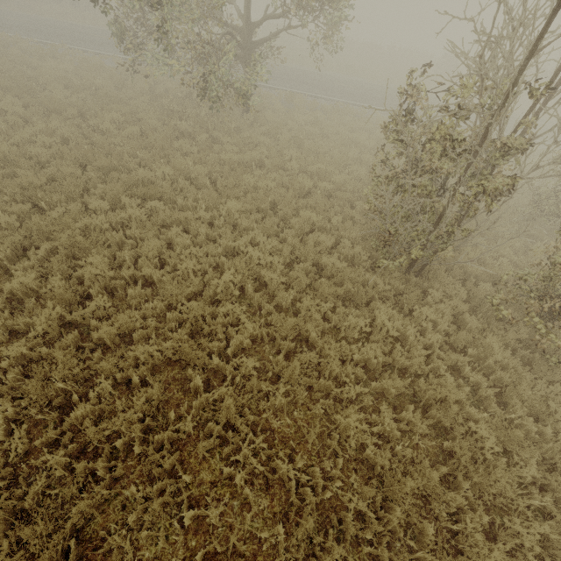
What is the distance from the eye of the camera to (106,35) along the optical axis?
66.4 ft

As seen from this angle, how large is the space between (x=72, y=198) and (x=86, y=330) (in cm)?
444

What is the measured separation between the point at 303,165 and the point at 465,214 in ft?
20.1

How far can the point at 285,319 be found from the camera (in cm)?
554

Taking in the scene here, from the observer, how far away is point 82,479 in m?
3.64

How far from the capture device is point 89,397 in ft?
14.5

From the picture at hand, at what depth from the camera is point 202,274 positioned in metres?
6.63

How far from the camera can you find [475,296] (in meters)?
7.08

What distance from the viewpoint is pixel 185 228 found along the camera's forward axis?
752 centimetres

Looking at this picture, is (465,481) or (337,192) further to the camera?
(337,192)

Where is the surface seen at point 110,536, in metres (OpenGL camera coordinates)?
(-2.11, -3.17, -3.48)

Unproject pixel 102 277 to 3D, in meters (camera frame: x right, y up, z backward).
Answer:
(-3.65, 0.06, -5.77)

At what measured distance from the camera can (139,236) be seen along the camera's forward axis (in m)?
6.93

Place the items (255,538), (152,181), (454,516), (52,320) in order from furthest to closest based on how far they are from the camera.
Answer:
1. (152,181)
2. (52,320)
3. (454,516)
4. (255,538)

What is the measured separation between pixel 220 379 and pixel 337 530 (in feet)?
8.98

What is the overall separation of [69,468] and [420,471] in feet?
16.8

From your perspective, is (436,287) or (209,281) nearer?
(209,281)

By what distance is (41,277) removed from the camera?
5.93 m

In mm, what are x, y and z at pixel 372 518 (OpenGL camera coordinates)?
(1216, -3158, -3723)

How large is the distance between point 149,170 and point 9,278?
464 centimetres

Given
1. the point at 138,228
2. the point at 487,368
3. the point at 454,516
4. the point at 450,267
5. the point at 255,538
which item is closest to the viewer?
the point at 255,538

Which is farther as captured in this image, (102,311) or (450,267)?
(450,267)

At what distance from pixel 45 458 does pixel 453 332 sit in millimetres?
7293
